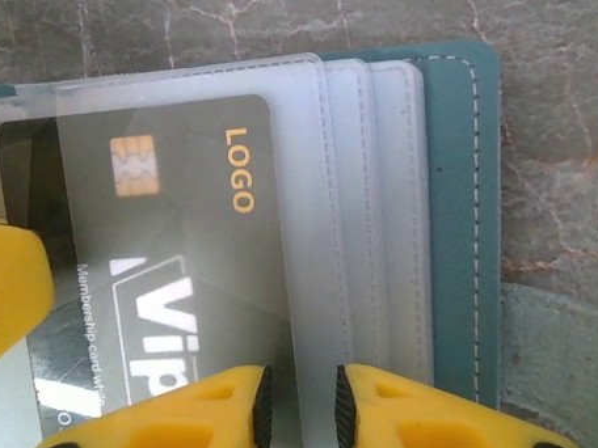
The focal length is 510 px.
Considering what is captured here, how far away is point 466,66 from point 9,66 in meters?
0.101

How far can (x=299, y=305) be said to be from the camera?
0.092 meters

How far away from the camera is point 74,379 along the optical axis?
0.351 feet

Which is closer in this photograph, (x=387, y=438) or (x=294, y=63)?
(x=387, y=438)

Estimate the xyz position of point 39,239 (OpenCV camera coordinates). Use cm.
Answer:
(-4.8, 0.3, 9.5)

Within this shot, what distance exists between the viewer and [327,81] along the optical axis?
0.086 meters

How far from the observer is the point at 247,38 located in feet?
0.324

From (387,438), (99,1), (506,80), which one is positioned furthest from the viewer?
(99,1)

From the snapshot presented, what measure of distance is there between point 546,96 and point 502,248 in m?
0.027

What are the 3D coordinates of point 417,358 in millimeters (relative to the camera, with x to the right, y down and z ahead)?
(21, 23, 90)

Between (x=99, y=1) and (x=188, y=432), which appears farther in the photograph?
(x=99, y=1)

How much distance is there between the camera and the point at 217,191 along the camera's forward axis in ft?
0.303

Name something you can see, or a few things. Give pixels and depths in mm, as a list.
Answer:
- dark credit card [181,252]: 96 mm

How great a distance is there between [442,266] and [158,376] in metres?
0.058

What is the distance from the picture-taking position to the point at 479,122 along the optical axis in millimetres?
83

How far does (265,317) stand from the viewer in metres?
0.094

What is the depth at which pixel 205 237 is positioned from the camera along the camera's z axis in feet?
0.309

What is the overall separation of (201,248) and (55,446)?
0.131 feet
